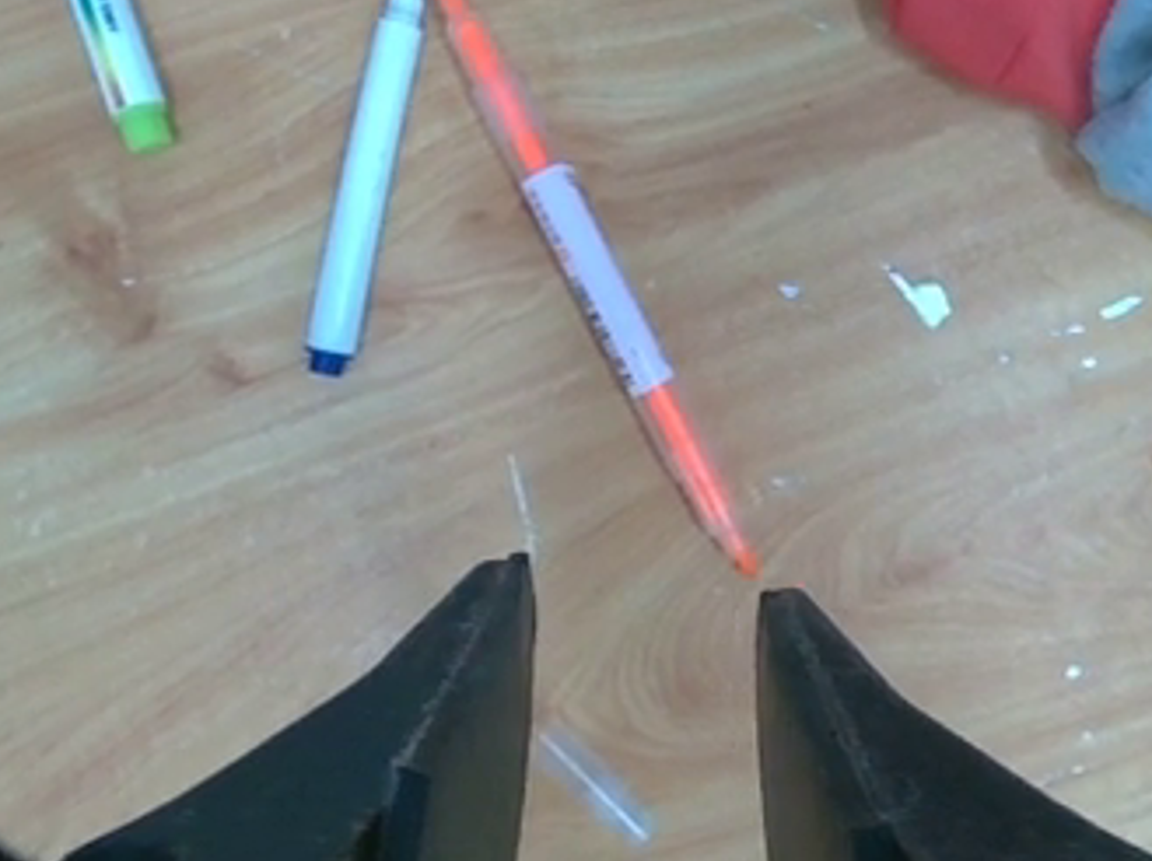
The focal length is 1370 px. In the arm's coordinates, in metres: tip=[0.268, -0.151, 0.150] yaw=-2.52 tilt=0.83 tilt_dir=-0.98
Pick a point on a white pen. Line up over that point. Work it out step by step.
White pen: at (386, 89)
Where the gripper would land: (620, 488)
Gap right in the picture ≈ -0.048 m
Gap up in the picture ≈ 0.079 m
Picture right, in the arm's axes = (cos(yaw), sin(yaw)) = (cos(-2.52), sin(-2.52)) = (-0.813, -0.582)
Picture up, in the arm's axes = (-sin(yaw), cos(yaw)) = (0.582, -0.813)
Move = gap right · picture right + gap up · picture up = -0.048 · (-0.813, -0.582) + 0.079 · (0.582, -0.813) = (0.085, -0.036) m
Goal = tip + move = (0.268, -0.151) + (0.085, -0.036) = (0.353, -0.187) m
Distance to move = √(0.085² + (-0.036)²) = 0.092 m
Lined up before moving (within 0.02 m)? 0.092 ≥ 0.02, so no
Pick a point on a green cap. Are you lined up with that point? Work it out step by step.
Green cap: at (145, 131)
Where the gripper would land: (620, 488)
Gap right in the picture ≈ -0.095 m
Gap up in the picture ≈ 0.069 m
Picture right, in the arm's axes = (cos(yaw), sin(yaw)) = (cos(-2.52), sin(-2.52)) = (-0.813, -0.582)
Picture up, in the arm's axes = (-sin(yaw), cos(yaw)) = (0.582, -0.813)
Move = gap right · picture right + gap up · picture up = -0.095 · (-0.813, -0.582) + 0.069 · (0.582, -0.813) = (0.117, -0.001) m
Goal = tip + move = (0.268, -0.151) + (0.117, -0.001) = (0.385, -0.152) m
Distance to move = √(0.117² + (-0.001)²) = 0.117 m
Lined up (within 0.02 m)? 0.117 ≥ 0.02, so no
